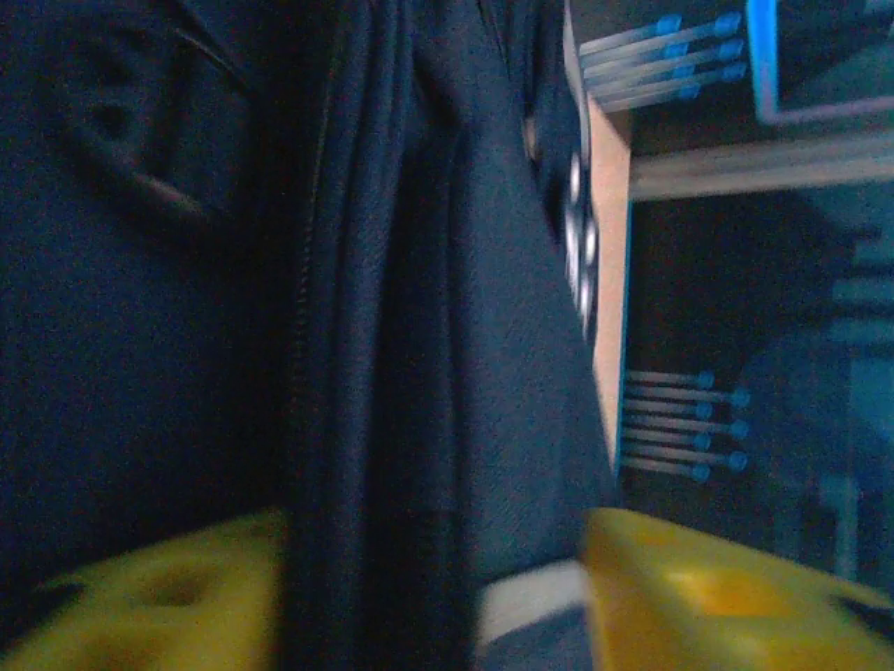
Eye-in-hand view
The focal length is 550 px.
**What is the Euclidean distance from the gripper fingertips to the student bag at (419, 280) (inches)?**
1.7 in

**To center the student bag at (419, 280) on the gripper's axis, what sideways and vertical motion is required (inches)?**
left 0.2 in, up 1.6 in

